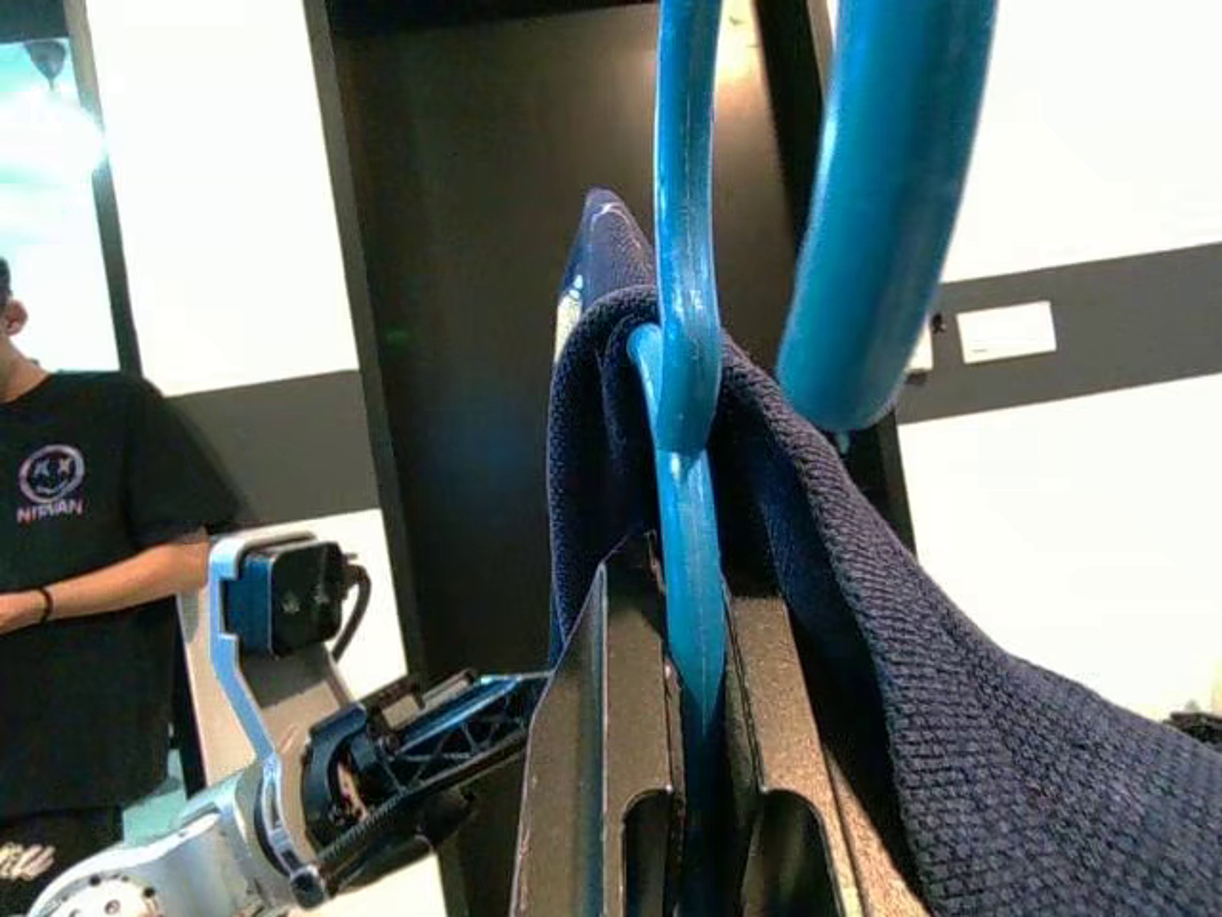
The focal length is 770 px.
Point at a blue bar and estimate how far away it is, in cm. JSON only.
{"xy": [905, 94], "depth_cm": 5.8}
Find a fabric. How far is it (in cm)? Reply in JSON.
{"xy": [44, 845], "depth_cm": 95.6}
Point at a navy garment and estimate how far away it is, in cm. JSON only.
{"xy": [1016, 793], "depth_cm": 6.8}
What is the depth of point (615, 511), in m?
0.116
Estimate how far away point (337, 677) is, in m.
0.306
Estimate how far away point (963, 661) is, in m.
0.075
